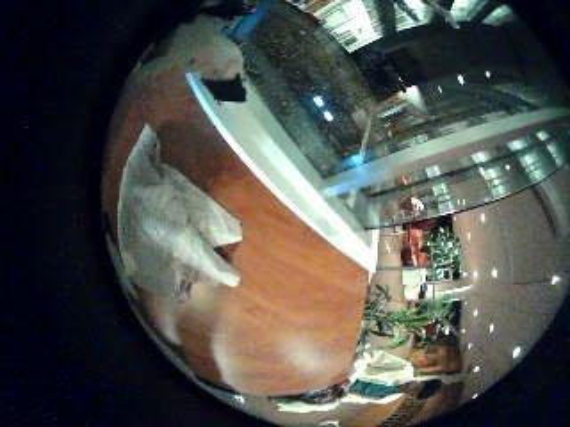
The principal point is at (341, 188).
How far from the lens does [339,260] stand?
1.527ft

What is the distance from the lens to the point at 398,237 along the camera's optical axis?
12.554 feet

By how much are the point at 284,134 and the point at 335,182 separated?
0.39m

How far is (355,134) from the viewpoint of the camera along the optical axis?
0.60 meters

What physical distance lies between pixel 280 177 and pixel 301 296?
1.612 ft

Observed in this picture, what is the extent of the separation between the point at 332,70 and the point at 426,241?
5012 millimetres

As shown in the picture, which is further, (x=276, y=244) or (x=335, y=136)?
(x=335, y=136)

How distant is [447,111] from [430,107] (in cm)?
9.4

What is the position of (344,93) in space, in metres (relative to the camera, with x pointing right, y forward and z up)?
(0.010, 0.465, 0.378)

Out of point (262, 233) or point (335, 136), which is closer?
point (262, 233)

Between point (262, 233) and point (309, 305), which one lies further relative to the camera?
point (309, 305)

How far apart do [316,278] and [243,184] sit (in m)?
0.33

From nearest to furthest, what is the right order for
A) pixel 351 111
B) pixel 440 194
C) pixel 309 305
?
pixel 309 305 < pixel 351 111 < pixel 440 194

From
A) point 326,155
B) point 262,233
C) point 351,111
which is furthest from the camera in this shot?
point 326,155

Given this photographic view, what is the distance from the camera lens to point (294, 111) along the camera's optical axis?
1.691 feet

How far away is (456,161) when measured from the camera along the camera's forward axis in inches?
23.28

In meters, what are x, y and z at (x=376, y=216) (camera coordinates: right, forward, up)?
(0.286, 1.072, -0.232)

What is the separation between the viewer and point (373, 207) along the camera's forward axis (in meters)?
0.99

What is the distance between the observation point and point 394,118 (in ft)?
1.75

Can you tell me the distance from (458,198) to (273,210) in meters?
1.12

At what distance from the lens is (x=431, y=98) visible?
42.7 cm

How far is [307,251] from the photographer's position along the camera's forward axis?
1.192 feet

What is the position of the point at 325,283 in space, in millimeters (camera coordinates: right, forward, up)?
(-55, 375, -311)
